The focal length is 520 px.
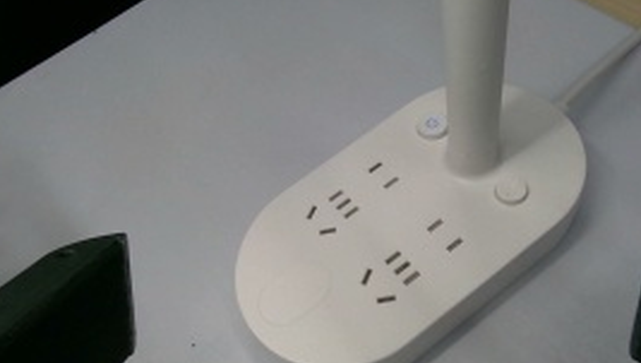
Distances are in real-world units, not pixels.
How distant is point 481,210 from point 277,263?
9.5 cm

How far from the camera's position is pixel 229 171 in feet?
1.045

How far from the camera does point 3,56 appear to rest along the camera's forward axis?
485mm

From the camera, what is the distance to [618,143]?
0.267 meters

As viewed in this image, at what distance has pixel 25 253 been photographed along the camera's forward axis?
321mm

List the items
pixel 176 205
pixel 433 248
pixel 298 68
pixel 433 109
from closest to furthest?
pixel 433 248 → pixel 433 109 → pixel 176 205 → pixel 298 68

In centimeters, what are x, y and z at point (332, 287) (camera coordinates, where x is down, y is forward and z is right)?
(4.6, 22.7, 0.5)

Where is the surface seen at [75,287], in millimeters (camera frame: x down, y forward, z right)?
(15, 75, -36)

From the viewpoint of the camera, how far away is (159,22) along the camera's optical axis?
42.2 centimetres

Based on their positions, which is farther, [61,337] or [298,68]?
[298,68]

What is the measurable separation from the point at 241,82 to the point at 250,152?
0.207 ft

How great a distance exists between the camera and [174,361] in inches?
10.13

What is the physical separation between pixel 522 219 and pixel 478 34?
0.087 meters

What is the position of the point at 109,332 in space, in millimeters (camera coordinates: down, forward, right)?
(24, 83, -34)

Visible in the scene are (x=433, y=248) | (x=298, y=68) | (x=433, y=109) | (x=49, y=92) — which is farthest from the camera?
(x=49, y=92)

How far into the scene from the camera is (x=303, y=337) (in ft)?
0.712

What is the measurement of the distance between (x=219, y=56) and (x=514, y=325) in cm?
26.9

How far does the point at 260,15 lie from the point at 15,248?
232mm

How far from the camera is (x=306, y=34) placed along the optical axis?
1.220 ft

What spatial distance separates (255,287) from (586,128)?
0.629 feet

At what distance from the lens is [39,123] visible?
387 mm

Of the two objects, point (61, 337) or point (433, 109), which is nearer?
point (61, 337)

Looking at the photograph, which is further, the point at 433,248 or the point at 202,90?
the point at 202,90
